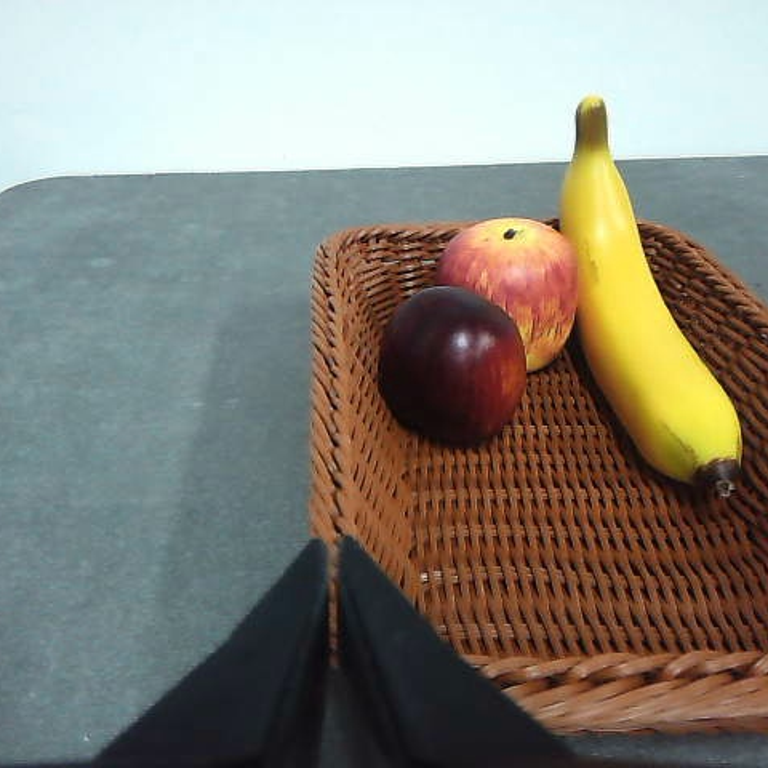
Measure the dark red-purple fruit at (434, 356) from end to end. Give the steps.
Physical span ≈ 6.4 cm
Edge pixels: (384, 331), (519, 399)
Apparent span = √((519 - 384)² + (399 - 331)²) = 151 px
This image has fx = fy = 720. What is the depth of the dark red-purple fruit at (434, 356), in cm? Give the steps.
Depth = focal length · physical span / apparent span = 720 · 6.4 / 151 = 30.5 cm
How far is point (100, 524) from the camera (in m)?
0.300
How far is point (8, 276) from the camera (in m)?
0.511
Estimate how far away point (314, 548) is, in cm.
11.6
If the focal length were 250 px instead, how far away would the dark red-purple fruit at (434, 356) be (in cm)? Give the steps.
Depth = focal length · physical span / apparent span = 250 · 6.4 / 151 = 10.6 cm
